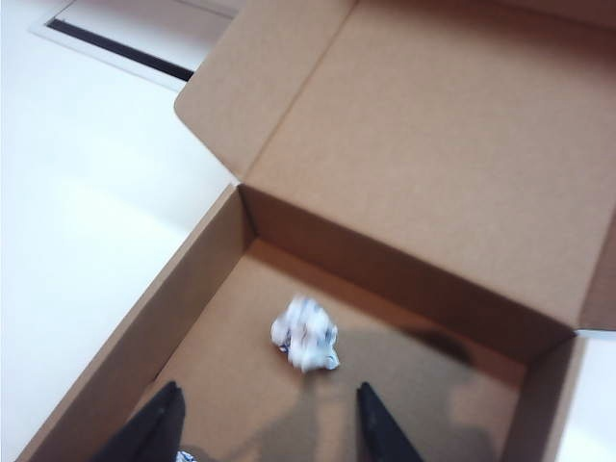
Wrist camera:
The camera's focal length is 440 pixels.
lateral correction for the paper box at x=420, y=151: right
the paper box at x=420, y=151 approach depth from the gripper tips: 18.4cm
